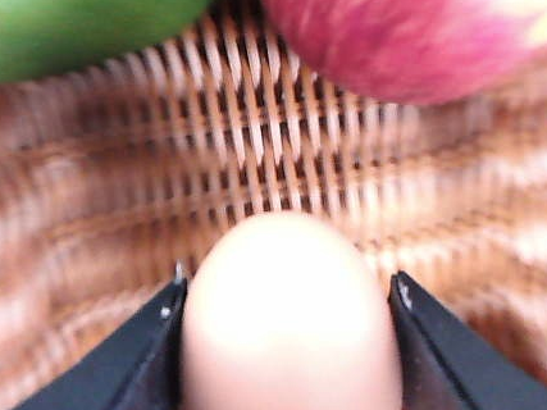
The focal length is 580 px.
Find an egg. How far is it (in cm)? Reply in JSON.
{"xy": [291, 360], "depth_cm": 9.6}
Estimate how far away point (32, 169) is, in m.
0.16
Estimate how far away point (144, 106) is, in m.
0.16
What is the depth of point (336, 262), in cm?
10.6
